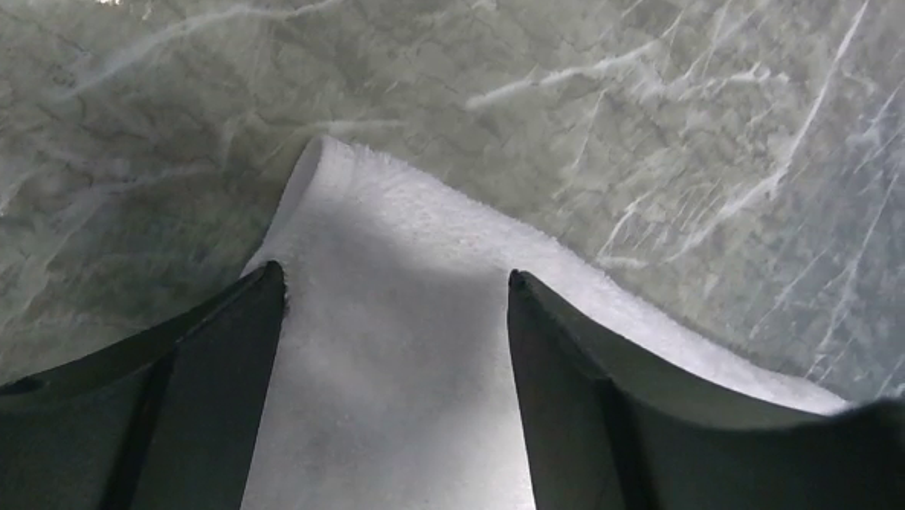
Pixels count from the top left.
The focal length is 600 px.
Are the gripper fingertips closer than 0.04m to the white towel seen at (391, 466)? Nope.
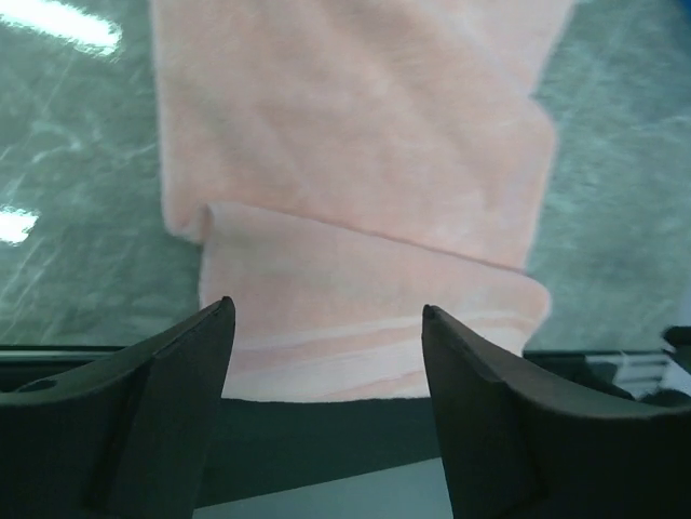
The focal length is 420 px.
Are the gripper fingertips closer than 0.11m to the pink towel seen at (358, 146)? Nope.
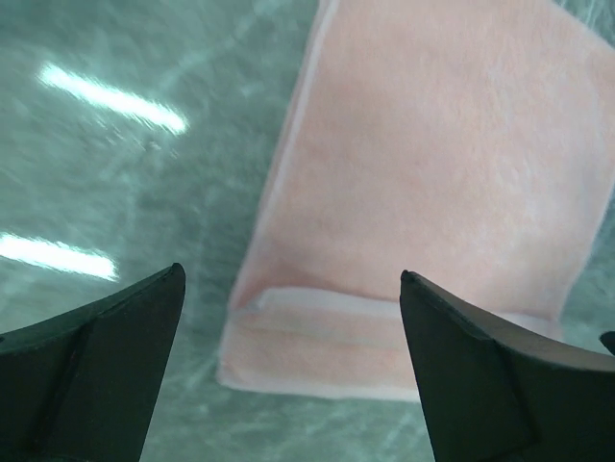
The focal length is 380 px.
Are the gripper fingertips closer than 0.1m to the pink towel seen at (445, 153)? Nope.
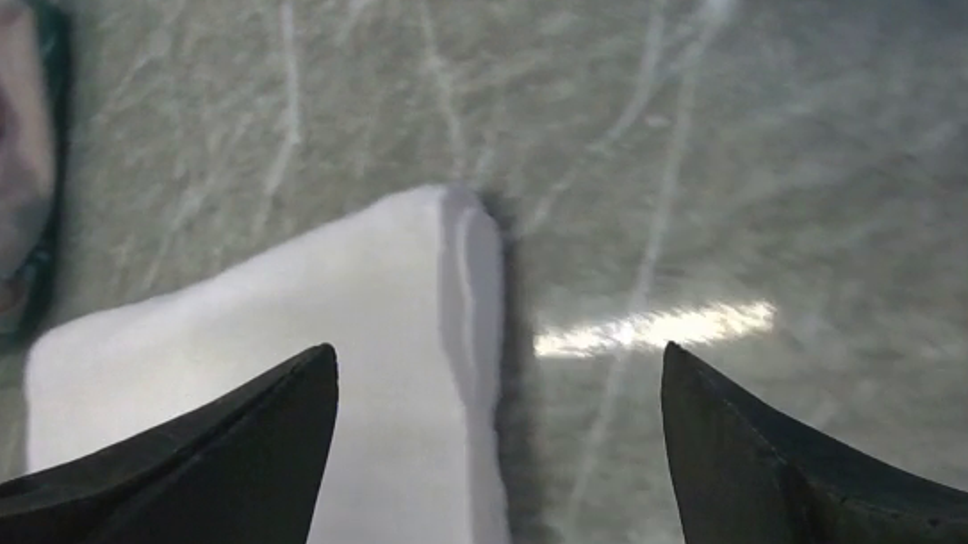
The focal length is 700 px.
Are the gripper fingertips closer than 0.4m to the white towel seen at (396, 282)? Yep.
